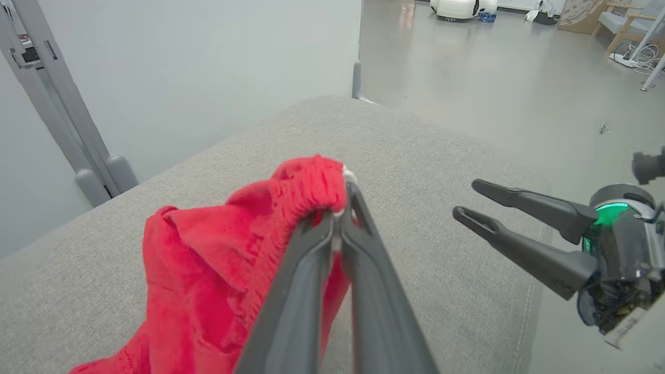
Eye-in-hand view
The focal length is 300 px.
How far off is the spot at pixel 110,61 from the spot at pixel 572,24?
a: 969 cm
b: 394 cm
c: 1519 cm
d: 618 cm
b: 394 cm
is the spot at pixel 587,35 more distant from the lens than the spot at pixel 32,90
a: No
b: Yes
b: Yes
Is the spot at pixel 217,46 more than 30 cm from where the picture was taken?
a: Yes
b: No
a: Yes
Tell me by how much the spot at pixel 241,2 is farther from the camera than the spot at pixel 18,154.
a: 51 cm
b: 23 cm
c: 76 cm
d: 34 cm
b: 23 cm
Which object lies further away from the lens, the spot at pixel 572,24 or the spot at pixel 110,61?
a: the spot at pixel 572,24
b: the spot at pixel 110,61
a: the spot at pixel 572,24
